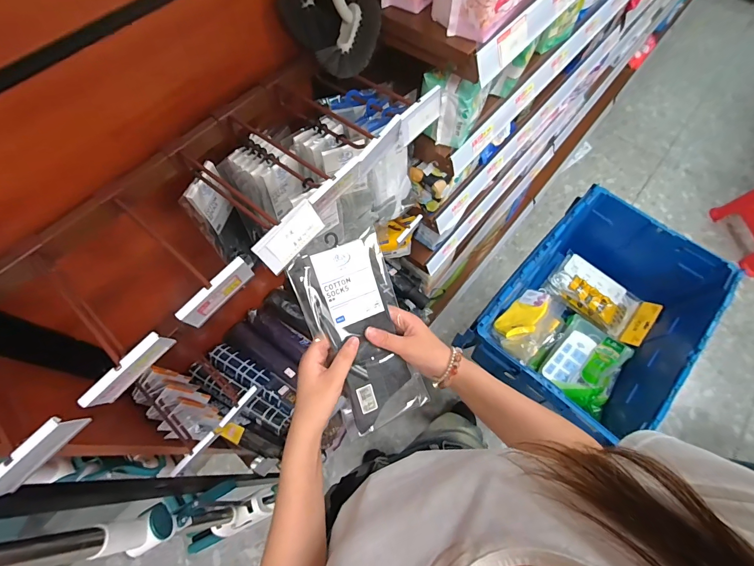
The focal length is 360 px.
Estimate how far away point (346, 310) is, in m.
0.43
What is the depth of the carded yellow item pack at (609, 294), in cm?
111.6
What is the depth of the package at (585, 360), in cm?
98.5
